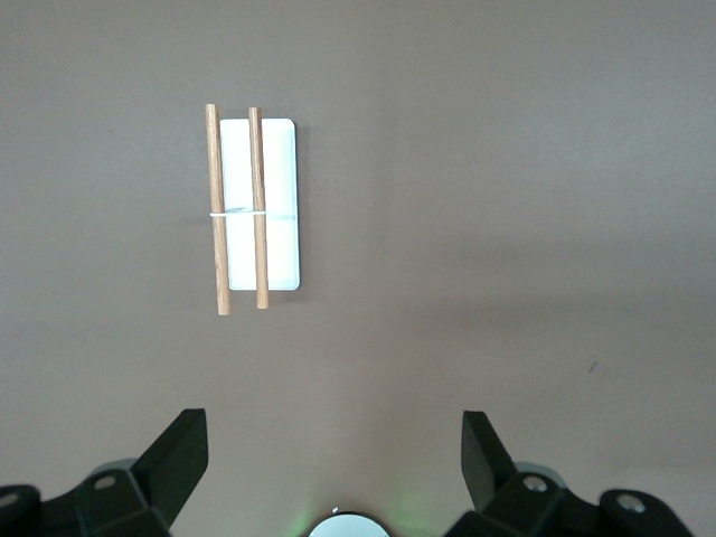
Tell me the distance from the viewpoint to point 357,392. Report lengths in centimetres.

67.1 cm

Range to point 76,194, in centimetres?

62.5 cm

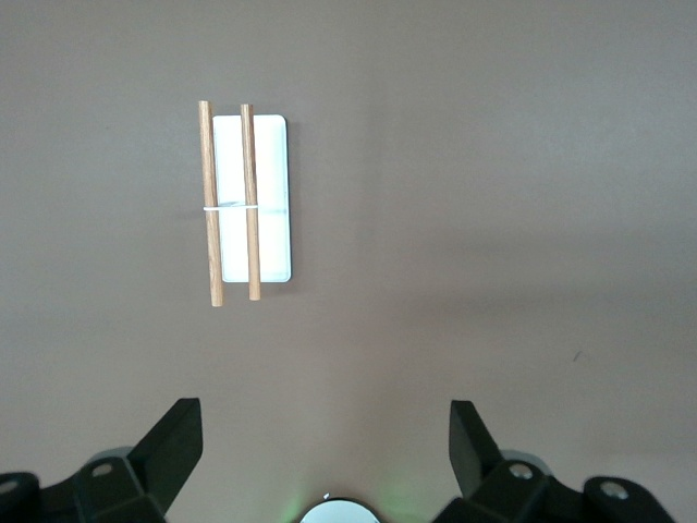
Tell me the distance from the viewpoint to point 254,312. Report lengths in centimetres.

65.3 cm

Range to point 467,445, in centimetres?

12.6 cm

